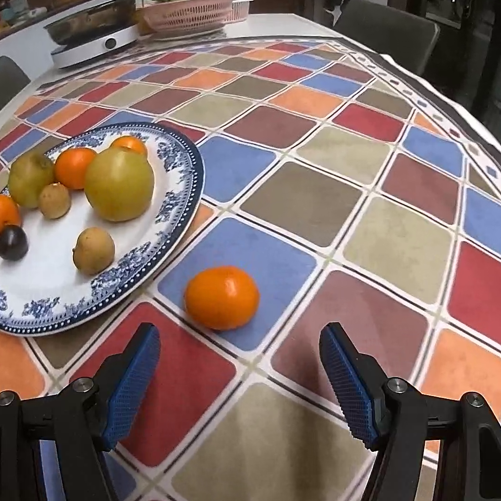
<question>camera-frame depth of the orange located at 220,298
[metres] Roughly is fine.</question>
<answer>approx. 0.13 metres</answer>
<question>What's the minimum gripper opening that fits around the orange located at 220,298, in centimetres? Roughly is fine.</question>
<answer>approx. 3 centimetres</answer>
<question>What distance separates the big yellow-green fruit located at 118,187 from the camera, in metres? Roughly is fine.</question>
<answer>approx. 0.17 metres</answer>
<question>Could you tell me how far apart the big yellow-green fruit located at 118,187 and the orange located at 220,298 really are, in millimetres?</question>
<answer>approx. 96 millimetres</answer>
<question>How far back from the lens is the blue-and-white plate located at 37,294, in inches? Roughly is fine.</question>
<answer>approx. 6 inches</answer>
